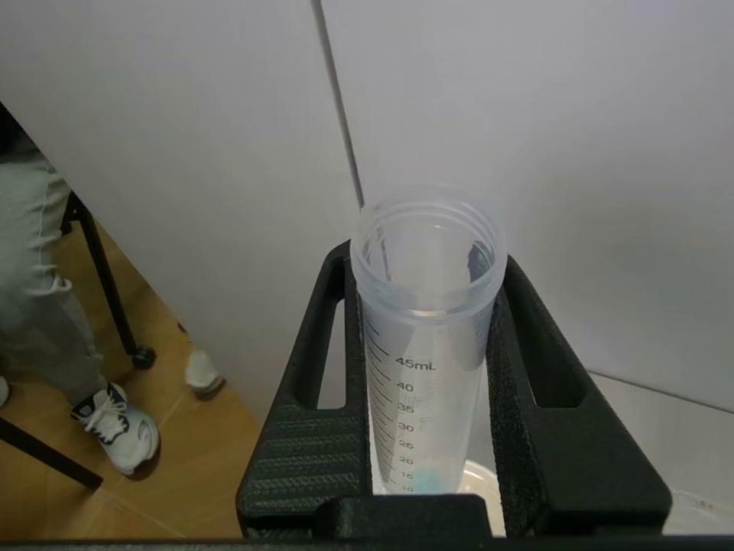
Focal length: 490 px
Is the surface at (410, 154) out past 10 centimetres from the camera? Answer yes or no.

Yes.

At what distance from the camera does the surface at (161, 485) appear in cm?

About 124.6 centimetres.

Next: the surface at (8, 480) or the surface at (536, 214), which is closer to the camera?

The surface at (536, 214).

What's the camera's distance to the surface at (440, 69) in cm?

That's 25.4 centimetres.

What is the Euclidean distance between the surface at (440, 69) and the surface at (135, 311) in cm?

About 161.6 centimetres apart.

what is distance between the surface at (536, 214) and the surface at (563, 445)
Answer in cm.

Close to 24.9 centimetres.

Tell me which of the surface at (135, 311) and the surface at (563, 445) is more distant from the lens.

The farther one is the surface at (135, 311).

